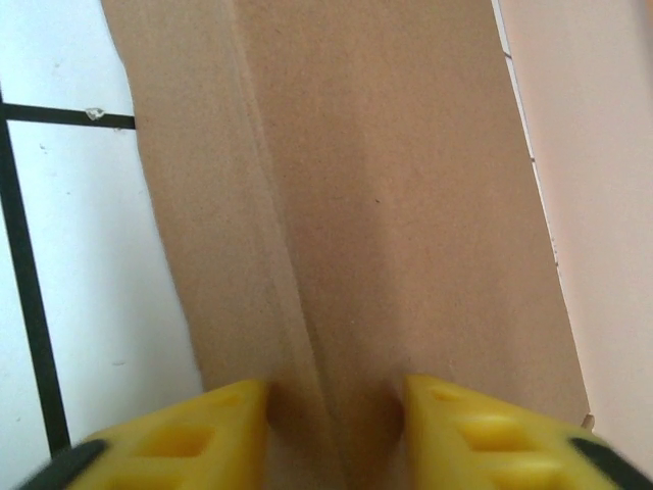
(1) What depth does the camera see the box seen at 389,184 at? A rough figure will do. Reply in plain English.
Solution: 11 cm from the camera.
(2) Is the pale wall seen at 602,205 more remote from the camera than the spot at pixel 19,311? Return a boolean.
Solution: true
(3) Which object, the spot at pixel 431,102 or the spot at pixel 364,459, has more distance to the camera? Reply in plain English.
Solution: It's the spot at pixel 431,102.
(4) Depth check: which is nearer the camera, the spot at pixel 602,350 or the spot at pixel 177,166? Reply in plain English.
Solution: Closer: the spot at pixel 177,166
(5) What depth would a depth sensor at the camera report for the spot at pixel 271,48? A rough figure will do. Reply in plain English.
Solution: Roughly 9 cm.
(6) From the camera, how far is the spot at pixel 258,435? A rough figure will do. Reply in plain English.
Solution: About 8 cm.
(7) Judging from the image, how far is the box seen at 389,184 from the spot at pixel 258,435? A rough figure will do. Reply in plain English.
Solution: Somewhere around 7 cm.
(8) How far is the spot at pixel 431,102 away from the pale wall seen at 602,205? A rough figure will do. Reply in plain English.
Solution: Roughly 33 cm in a straight line.
